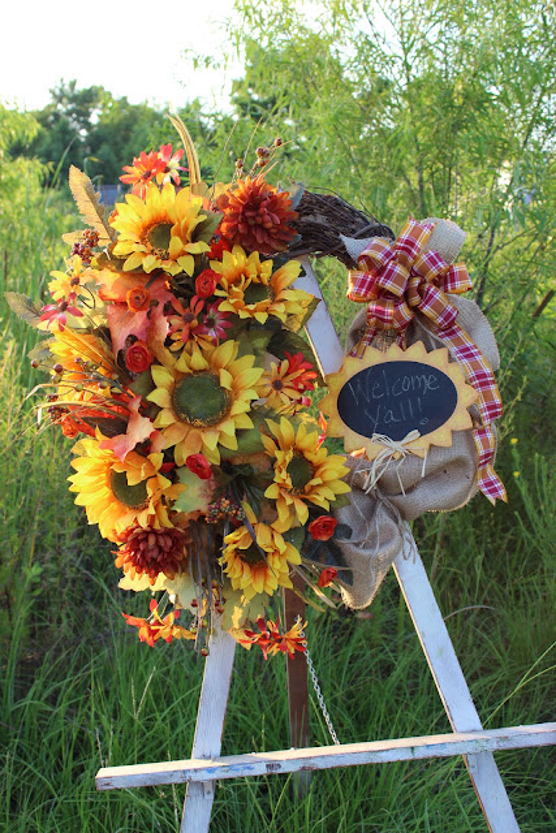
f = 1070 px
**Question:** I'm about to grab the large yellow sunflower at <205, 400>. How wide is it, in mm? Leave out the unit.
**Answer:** 151

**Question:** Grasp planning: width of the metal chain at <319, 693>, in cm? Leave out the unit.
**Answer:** 0.9

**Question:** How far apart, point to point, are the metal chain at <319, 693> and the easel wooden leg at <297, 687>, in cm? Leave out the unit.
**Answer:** 20.4

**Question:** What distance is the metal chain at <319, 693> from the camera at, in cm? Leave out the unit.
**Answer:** 138.9

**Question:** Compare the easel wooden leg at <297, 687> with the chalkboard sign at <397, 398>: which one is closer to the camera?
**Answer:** chalkboard sign

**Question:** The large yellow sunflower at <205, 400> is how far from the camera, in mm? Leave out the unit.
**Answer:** 1223

